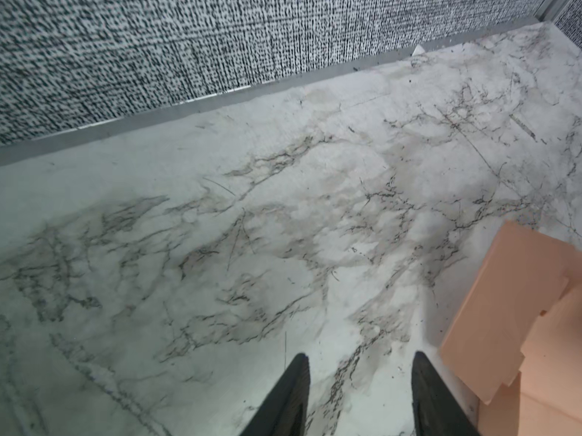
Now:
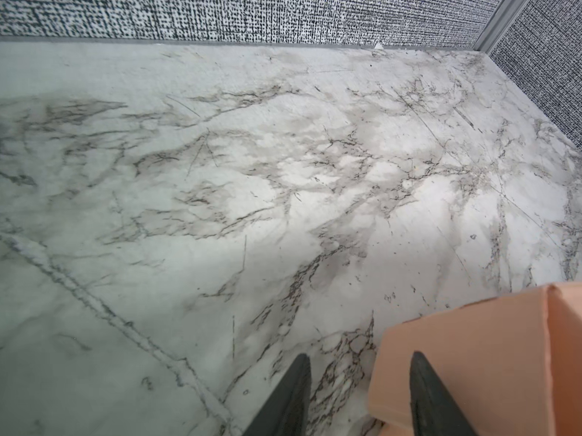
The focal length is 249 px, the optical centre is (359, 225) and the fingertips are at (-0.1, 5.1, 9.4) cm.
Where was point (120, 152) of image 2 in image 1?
[166, 254]
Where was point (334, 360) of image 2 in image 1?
out of view
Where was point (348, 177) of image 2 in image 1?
[387, 240]
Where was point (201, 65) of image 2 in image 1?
[233, 130]
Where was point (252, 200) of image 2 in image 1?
[289, 288]
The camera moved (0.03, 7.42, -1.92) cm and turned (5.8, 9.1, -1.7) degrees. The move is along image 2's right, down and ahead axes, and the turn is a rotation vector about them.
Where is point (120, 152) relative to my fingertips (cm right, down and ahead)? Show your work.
Same point in image 1: (166, 254)
Lens distortion: small
With the camera's turn undone = (166, 254) rotated by (-5.8, -9.1, 1.7) degrees = (87, 279)
Shift in y = 279 - 152 = 127 px
Pixels from centre = 279 - 225 = 54 px
Depth = (focal length · move down - pixels from centre · move ahead) / shift = (249 · 7.42 - 54 · (-1.92)) / 127 = (1847.58 - (-103.68)) / 127 = 1951.26 / 127 = 15.4 cm
Right of the camera ≈ -14.9 cm
Down from the camera ≈ -4.3 cm
From the fingertips = (right, down, depth) - fingertips = (-14.9, -4.3, 15.4) - (-0.1, 5.1, 9.4) = (-14.8, -9.4, 6.0) cm
Between the fingers? no
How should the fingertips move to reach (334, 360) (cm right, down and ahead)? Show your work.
Same point in image 1: out of view, so can't triangulate
Depth by eye ≈ 15.1 cm
Right of the camera ≈ -1.5 cm
Down from the camera ≈ 7.7 cm
From the fingertips = (right, down, depth) - fingertips = (-1.5, 7.7, 15.1) - (-0.1, 5.1, 9.4) = (-1.4, 2.6, 5.7) cm
Between the fingers? no
